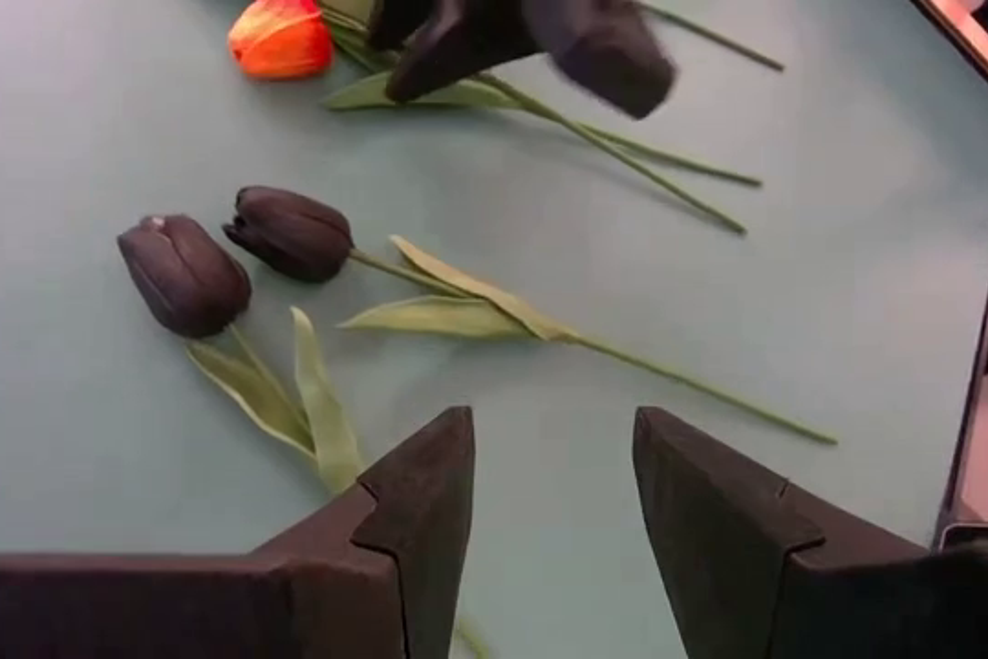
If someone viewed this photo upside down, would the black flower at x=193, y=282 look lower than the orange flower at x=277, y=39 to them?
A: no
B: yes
A
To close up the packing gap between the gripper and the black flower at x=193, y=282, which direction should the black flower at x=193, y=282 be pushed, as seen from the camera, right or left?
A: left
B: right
B
